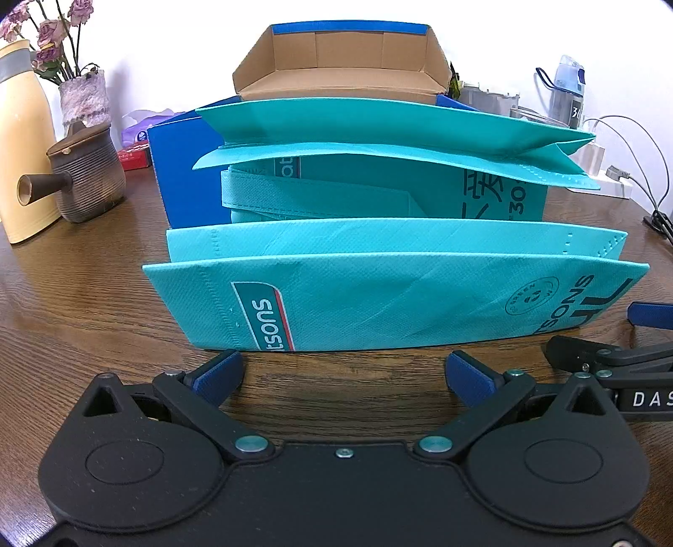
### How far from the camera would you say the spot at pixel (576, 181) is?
I'd estimate 14.7 centimeters.

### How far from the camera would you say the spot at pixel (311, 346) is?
I'd estimate 15.0 centimeters.

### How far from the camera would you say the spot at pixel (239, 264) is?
I'd estimate 10.2 centimeters.

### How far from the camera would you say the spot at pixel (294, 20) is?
I'd estimate 43.2 centimeters.

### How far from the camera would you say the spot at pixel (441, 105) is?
I'd estimate 32.3 centimeters.

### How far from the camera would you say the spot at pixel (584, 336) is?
I'd estimate 16.3 centimeters.

